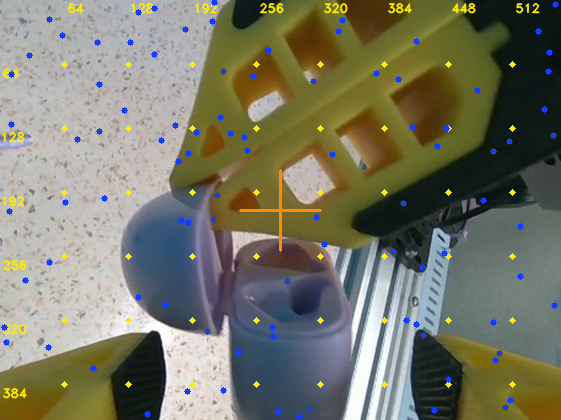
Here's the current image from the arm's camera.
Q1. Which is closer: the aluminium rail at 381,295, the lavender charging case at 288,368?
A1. The lavender charging case

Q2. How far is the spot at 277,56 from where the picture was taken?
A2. 8.3 cm

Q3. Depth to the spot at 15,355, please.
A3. 24.8 cm

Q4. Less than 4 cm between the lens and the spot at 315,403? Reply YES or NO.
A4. NO

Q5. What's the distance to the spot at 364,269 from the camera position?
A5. 44.3 cm

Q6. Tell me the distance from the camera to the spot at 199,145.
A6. 9.1 cm

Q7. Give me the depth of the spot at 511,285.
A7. 64.6 cm

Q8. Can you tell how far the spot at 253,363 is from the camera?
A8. 7.3 cm

